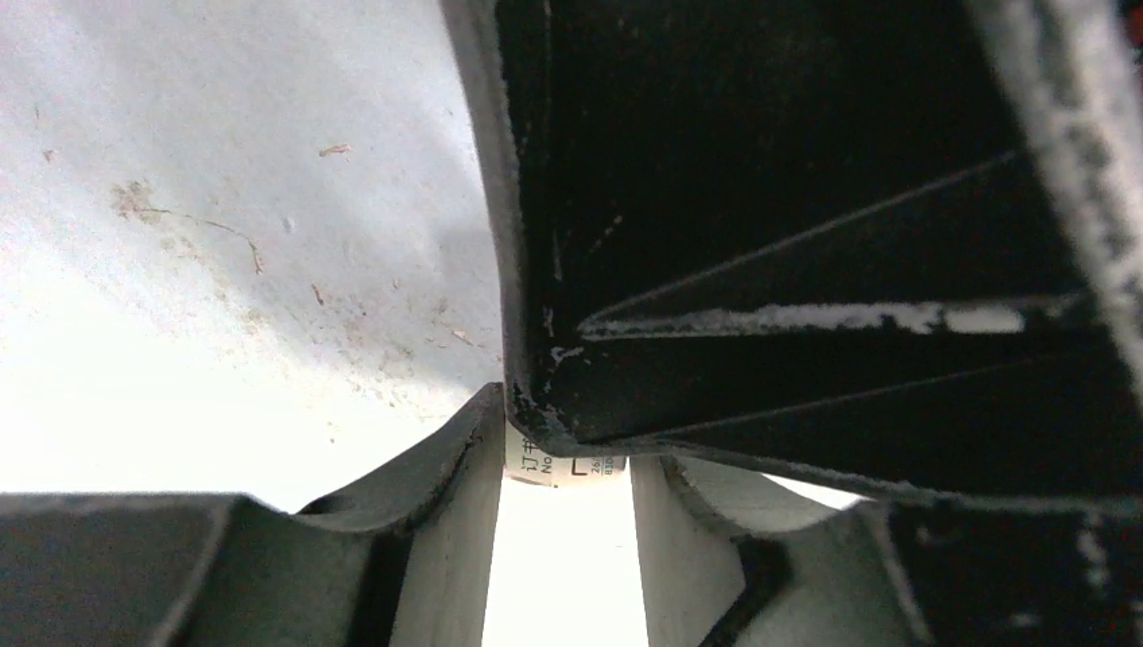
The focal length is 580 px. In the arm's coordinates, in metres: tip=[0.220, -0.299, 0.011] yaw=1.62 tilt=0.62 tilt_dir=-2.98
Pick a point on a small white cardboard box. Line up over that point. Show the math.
Small white cardboard box: at (553, 471)
Going straight down, the gripper lands at: (567, 388)
Gap right in the picture ≈ -0.002 m
Gap up in the picture ≈ -0.014 m
Picture right, in the arm's axes = (cos(yaw), sin(yaw)) = (cos(1.62), sin(1.62)) = (-0.049, 0.999)
Picture up, in the arm's axes = (-sin(yaw), cos(yaw)) = (-0.999, -0.049)
Move = gap right × picture right + gap up × picture up = -0.002 × (-0.049, 0.999) + (-0.014) × (-0.999, -0.049) = (0.014, -0.001) m
Goal = tip + move = (0.220, -0.299) + (0.014, -0.001) = (0.234, -0.300) m
Length of the move = √(0.014² + (-0.001)²) = 0.014 m
Lined up to begin with (within 0.02 m)? 0.014 < 0.02, so yes
